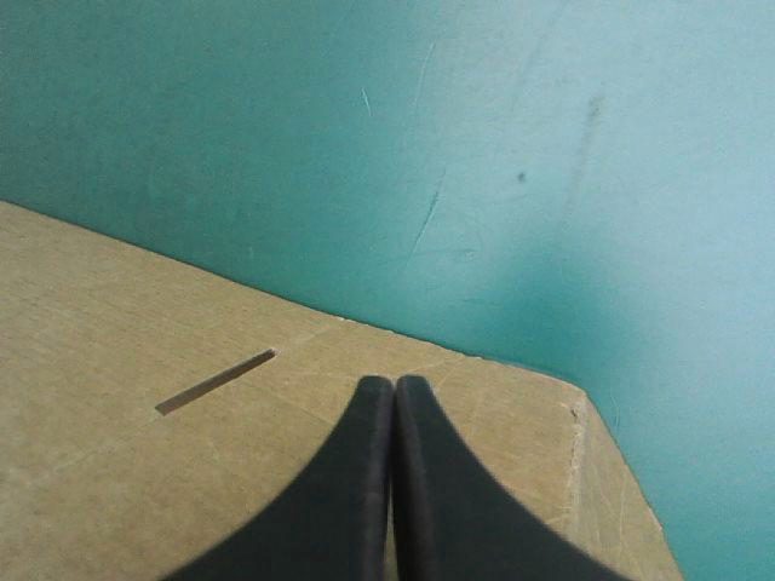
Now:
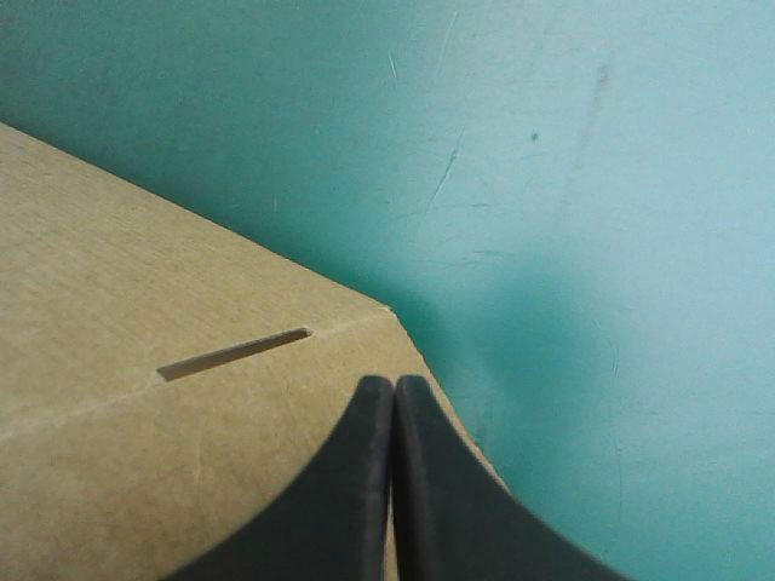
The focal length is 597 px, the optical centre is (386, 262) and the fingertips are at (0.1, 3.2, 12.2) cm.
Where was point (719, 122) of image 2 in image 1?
[725, 157]
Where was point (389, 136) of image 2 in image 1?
[366, 178]
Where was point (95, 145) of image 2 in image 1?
[62, 195]
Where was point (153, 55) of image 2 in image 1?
[118, 97]
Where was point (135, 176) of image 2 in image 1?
[103, 225]
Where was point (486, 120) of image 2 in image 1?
[468, 160]
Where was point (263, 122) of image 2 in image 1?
[234, 165]
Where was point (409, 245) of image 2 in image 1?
[393, 293]
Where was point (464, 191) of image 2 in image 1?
[448, 237]
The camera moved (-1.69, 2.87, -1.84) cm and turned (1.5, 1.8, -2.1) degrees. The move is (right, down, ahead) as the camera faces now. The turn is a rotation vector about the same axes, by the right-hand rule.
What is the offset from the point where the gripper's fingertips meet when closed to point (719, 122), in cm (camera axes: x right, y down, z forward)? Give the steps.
In image 1: (725, 157)
Lens distortion: small
Without the rotation = (725, 157) rotated by (-1.5, -1.8, 2.1) degrees = (703, 187)
Shift in y = 187 - 122 = 65 px
Pixels from centre = 187 - 262 = -75 px
Depth = (focal length * move down - pixels from centre * move ahead) / shift = (597 * 2.87 - (-75) * (-1.84)) / 65 = (1713.39 - 138) / 65 = 1575.39 / 65 = 24.2 cm
Right of the camera = (x - centre x) * depth / focal length = (719 - 386) * 24.2 / 597 = 13.5 cm
Down from the camera = (y - centre y) * depth / focal length = (122 - 262) * 24.2 / 597 = -5.7 cm
Offset = (right, down, depth) - fingertips = (13.5, -5.7, 24.2) - (0.1, 3.2, 12.2) = (13.4, -8.9, 12.0) cm
Would closing now pinch that exact spot? no
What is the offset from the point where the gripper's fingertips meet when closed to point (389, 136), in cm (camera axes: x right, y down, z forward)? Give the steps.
In image 1: (366, 178)
Lens distortion: small
Without the rotation = (366, 178) rotated by (-1.5, -1.8, 2.1) degrees = (350, 193)
Shift in y = 193 - 136 = 57 px
Pixels from centre = 193 - 262 = -69 px
Depth = (focal length * move down - pixels from centre * move ahead) / shift = (597 * 2.87 - (-69) * (-1.84)) / 57 = (1713.39 - 126.96) / 57 = 1586.43 / 57 = 27.8 cm
Right of the camera = (x - centre x) * depth / focal length = (389 - 386) * 27.8 / 597 = 0.1 cm
Down from the camera = (y - centre y) * depth / focal length = (136 - 262) * 27.8 / 597 = -5.9 cm
Offset = (right, down, depth) - fingertips = (0.1, -5.9, 27.8) - (0.1, 3.2, 12.2) = (0.0, -9.1, 15.6) cm
Would closing now pinch that exact spot? no
